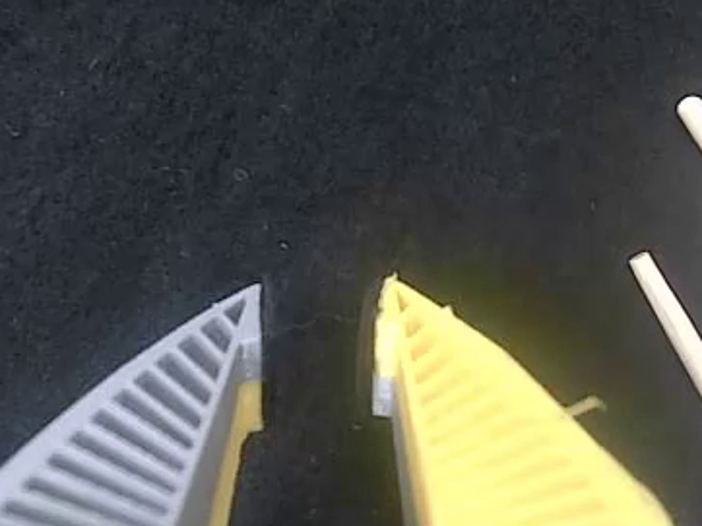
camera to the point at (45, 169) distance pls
Close to 167mm.
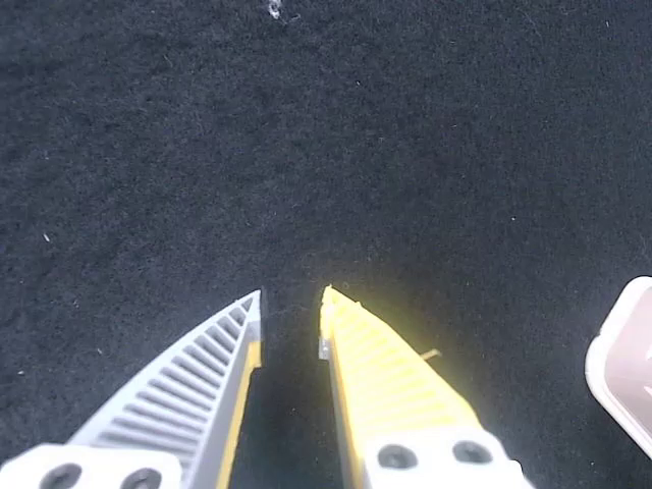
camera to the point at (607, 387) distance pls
Close to 216mm.
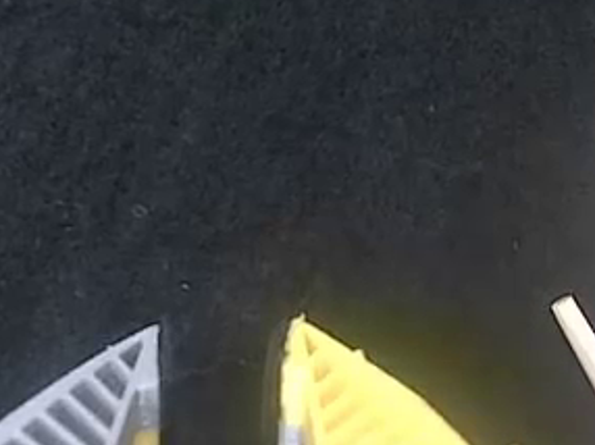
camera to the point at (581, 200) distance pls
Close to 194mm.
